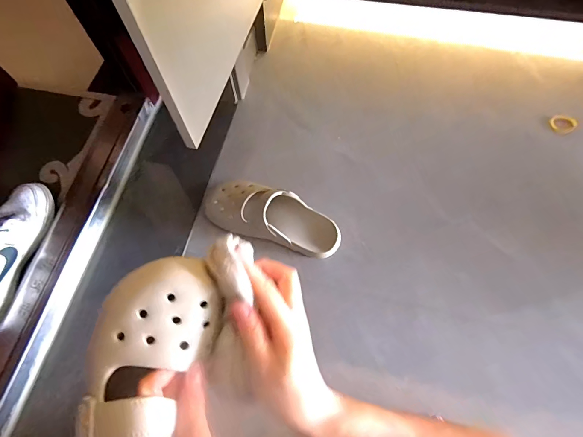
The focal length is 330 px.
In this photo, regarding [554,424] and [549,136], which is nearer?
[554,424]

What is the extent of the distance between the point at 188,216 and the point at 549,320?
70.5 centimetres

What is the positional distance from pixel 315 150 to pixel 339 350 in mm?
394

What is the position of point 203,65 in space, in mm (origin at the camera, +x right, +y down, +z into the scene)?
(-139, -241, 519)

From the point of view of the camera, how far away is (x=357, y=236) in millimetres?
635

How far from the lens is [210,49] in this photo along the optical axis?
20.77 inches

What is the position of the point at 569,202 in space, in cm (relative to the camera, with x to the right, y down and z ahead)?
(58.3, -3.3, 73.9)

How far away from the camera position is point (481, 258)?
617mm

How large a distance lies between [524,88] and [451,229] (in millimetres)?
416

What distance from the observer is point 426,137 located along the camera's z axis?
754 mm

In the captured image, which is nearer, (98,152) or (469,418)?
(469,418)

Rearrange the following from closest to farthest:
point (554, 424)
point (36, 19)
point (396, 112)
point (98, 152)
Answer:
point (554, 424) < point (98, 152) < point (396, 112) < point (36, 19)

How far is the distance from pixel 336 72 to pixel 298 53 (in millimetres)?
109

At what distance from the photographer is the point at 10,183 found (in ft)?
2.20

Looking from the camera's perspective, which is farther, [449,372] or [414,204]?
[414,204]

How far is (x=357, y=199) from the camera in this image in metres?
0.67

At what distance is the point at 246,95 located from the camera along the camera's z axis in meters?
0.77

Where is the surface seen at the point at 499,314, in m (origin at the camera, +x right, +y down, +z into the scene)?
(0.353, 0.164, 0.594)

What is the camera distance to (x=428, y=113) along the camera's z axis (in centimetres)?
77.5

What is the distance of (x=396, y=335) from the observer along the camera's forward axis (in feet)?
1.89

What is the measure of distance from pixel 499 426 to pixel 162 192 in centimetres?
73.2

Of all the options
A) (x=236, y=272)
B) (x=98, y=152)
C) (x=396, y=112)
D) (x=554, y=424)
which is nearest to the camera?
(x=236, y=272)

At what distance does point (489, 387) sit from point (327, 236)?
1.156ft
